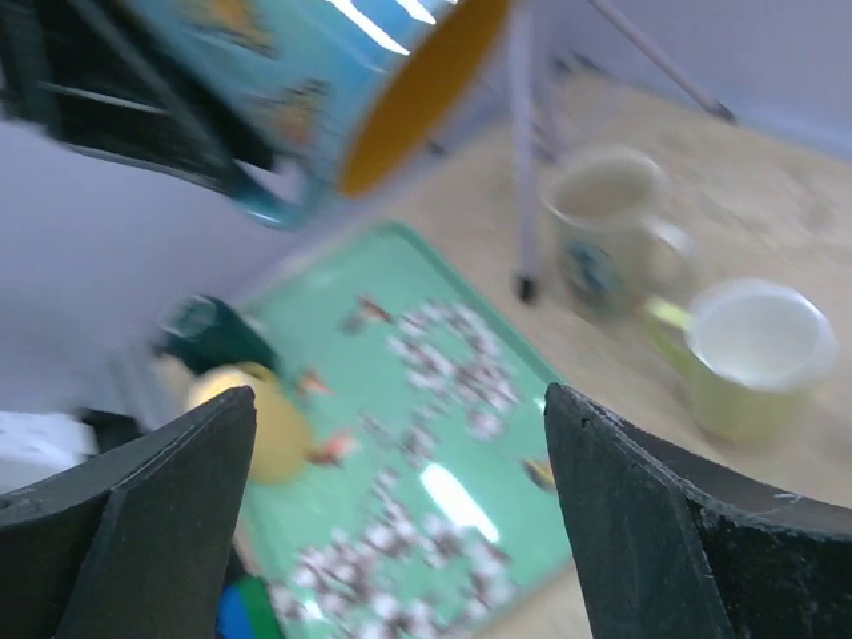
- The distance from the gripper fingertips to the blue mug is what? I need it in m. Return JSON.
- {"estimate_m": 0.092}
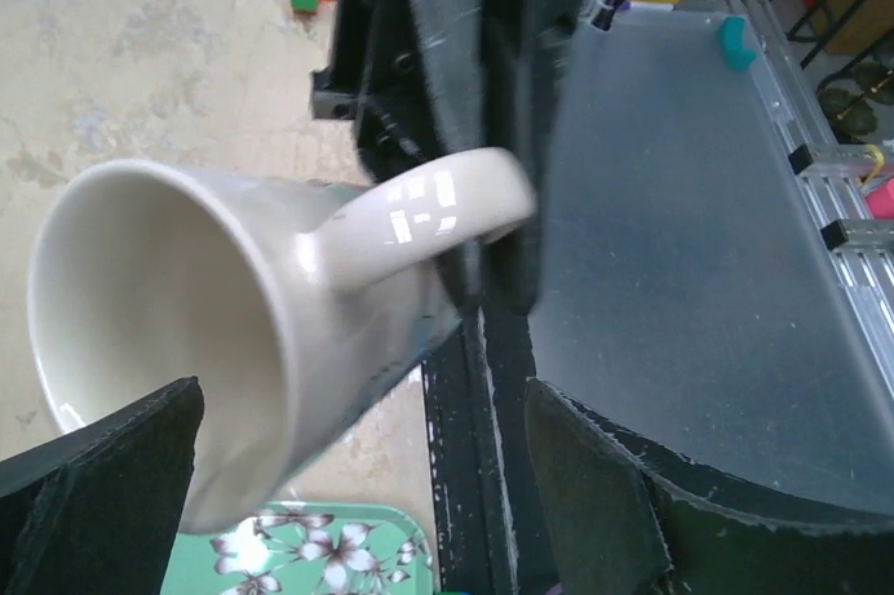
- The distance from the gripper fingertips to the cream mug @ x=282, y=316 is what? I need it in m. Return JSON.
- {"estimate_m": 0.045}
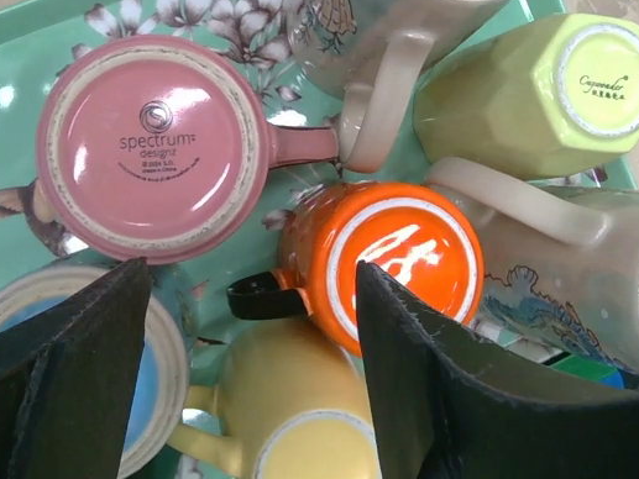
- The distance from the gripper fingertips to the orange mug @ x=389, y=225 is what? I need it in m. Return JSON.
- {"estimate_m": 0.103}
